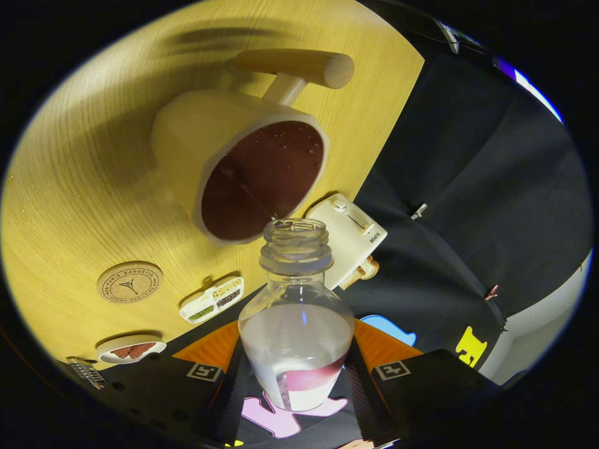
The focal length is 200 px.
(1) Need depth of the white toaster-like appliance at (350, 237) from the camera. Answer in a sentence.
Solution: It's about 38.5 cm away.
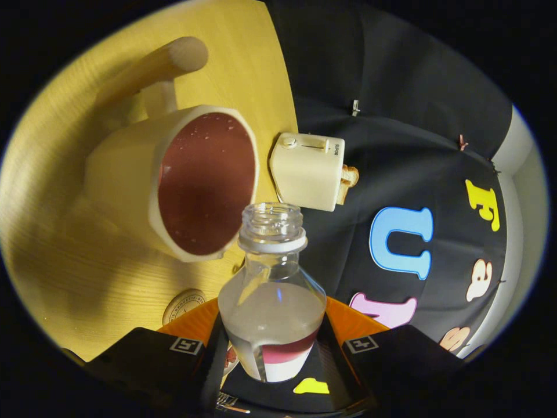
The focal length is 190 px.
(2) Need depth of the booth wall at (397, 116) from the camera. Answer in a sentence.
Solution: It's about 75.8 cm away.
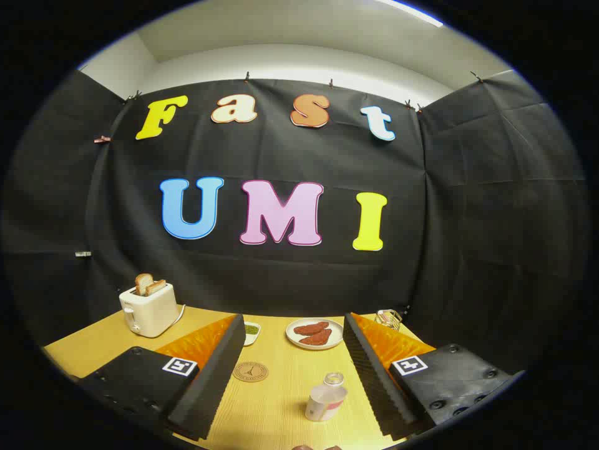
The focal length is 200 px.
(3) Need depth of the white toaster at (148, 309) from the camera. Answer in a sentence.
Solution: It's about 43.1 cm away.
